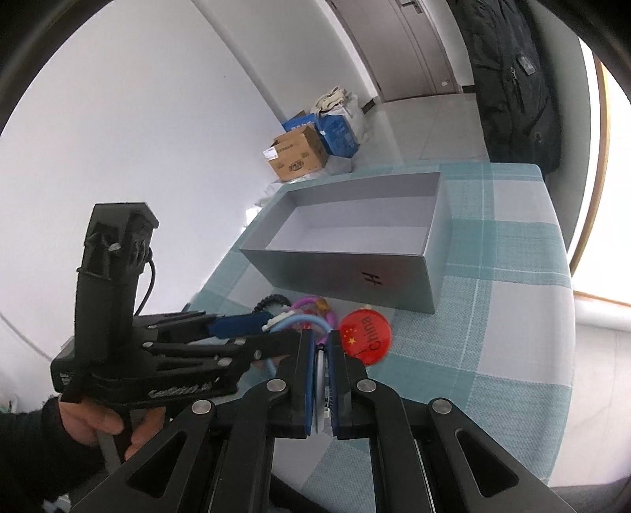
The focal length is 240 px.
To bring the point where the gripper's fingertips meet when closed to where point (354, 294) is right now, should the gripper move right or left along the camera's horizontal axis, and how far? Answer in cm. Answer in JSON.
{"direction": "right", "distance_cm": 2.6}

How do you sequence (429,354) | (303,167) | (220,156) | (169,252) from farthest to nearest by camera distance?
(303,167), (220,156), (169,252), (429,354)

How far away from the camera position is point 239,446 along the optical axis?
0.046 m

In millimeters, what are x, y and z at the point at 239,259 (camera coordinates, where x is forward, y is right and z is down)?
(353, -124, -22)

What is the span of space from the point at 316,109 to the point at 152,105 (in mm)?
986

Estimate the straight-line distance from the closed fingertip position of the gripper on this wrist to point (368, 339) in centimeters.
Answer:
5.3

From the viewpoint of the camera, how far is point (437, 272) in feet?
0.526

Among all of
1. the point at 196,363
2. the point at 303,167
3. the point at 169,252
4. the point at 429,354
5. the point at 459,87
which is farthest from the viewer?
the point at 459,87

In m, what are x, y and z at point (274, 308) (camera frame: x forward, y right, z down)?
(0.251, -0.050, 0.037)

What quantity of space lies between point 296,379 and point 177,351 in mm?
85

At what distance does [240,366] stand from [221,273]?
25.9 cm

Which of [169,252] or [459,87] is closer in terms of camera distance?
[169,252]

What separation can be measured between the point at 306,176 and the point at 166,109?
81.0 cm

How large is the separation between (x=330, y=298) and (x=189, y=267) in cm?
102.1

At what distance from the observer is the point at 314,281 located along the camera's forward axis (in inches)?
8.34

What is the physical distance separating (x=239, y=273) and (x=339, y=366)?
0.274m

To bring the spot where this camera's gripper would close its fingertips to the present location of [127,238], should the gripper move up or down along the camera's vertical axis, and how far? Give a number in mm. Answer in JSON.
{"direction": "up", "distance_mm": 55}

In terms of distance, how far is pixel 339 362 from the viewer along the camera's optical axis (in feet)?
0.285

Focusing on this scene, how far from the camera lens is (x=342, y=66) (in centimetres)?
161.7

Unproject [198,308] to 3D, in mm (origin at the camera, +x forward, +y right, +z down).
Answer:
(323, -181, 51)

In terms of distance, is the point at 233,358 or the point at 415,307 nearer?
the point at 233,358

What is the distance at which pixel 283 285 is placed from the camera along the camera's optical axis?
257 millimetres

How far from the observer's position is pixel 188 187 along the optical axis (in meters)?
0.952

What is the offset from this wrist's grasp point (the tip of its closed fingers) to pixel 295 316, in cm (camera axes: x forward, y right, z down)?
(5.9, -2.1, -0.3)

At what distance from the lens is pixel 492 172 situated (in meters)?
0.225

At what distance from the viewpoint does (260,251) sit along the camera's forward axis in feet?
0.708

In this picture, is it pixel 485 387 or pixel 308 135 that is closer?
pixel 485 387
